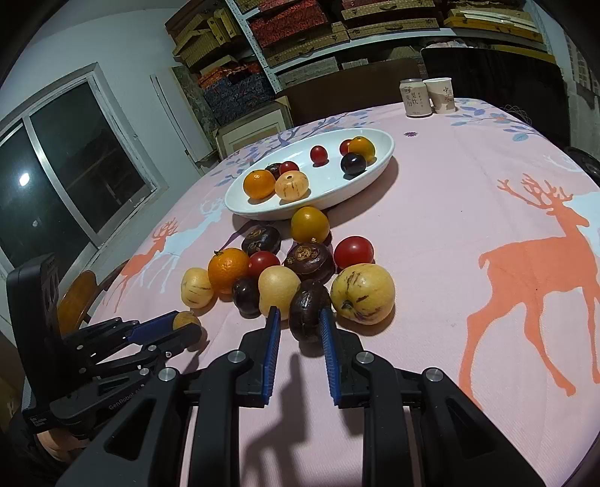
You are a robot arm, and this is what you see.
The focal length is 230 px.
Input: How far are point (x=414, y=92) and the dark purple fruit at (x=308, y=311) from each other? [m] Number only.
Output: 0.51
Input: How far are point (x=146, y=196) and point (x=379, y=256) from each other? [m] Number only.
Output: 1.58
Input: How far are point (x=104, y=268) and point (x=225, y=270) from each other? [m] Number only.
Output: 1.29
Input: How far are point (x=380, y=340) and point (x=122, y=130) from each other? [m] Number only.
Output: 1.71
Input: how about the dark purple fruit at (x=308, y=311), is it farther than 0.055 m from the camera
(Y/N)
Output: Y
